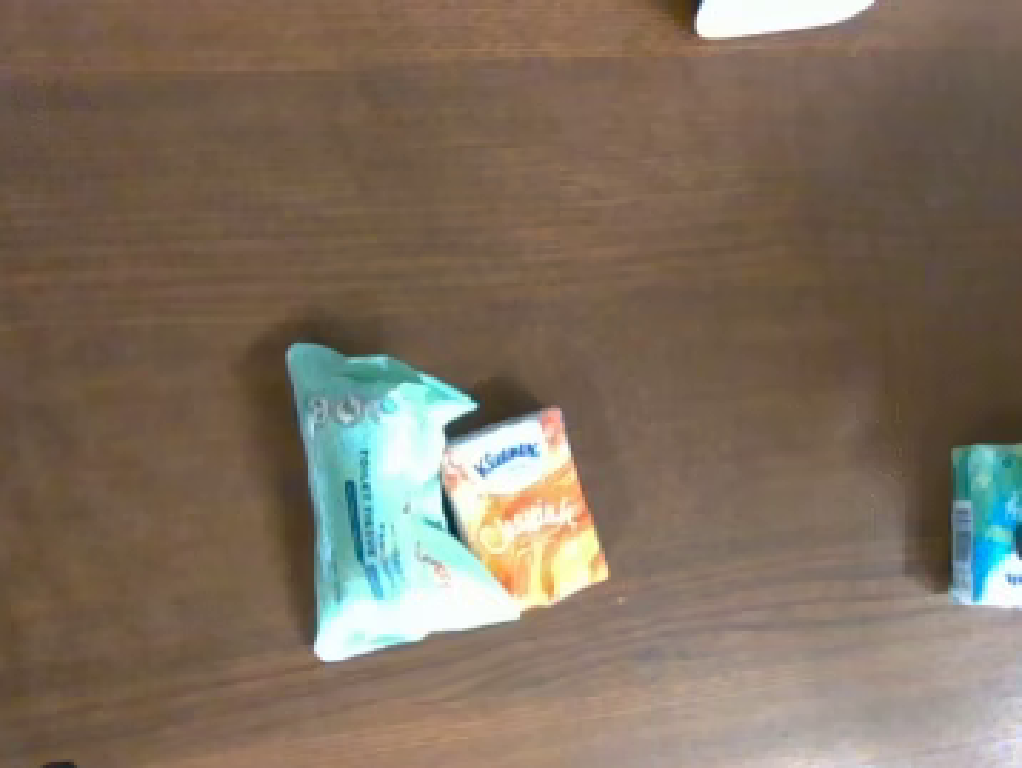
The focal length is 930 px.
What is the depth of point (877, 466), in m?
0.443
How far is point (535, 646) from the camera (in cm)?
41.0
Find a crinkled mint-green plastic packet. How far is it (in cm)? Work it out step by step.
Location: (403, 580)
Opposite edges: (391, 358), (417, 637)
Apparent size = sqrt((417 - 391)^2 + (637 - 358)^2) = 280 px
True size ≈ 11.0 cm
Depth = focal length * true size / apparent size = 930 * 11.0 / 280 = 36.5 cm
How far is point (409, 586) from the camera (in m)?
0.356
